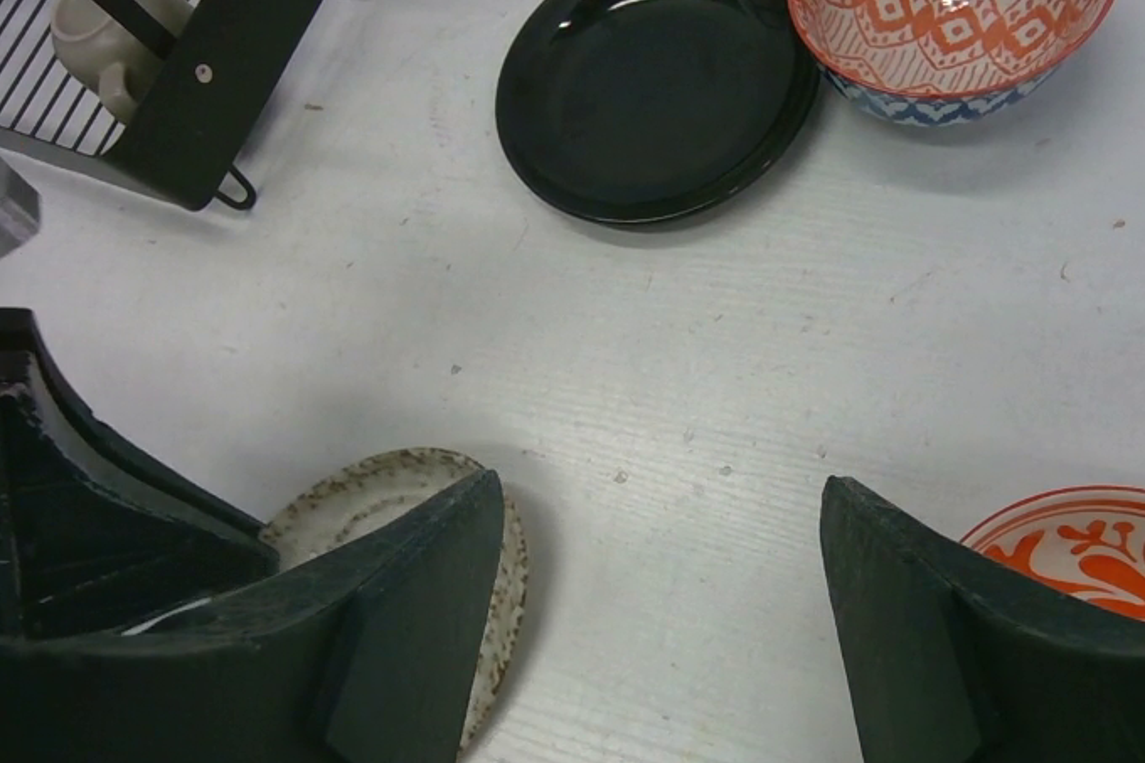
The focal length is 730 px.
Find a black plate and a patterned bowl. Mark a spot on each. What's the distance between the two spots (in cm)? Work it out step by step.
Black plate: pixel (657, 88), depth ≈ 34.0 cm
Patterned bowl: pixel (935, 59), depth ≈ 31.1 cm
Offset across the image ≈ 12.0 cm
Depth offset = 34.0 - 31.1 = 2.9 cm
Distance = sqrt(offset across the image^2 + depth offset^2) = sqrt(12.0^2 + 2.9^2) = 12.3 cm
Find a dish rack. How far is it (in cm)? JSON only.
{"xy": [167, 155], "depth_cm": 33.4}
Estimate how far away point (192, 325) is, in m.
0.37
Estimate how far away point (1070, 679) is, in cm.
5.6
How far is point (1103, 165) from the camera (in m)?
0.29
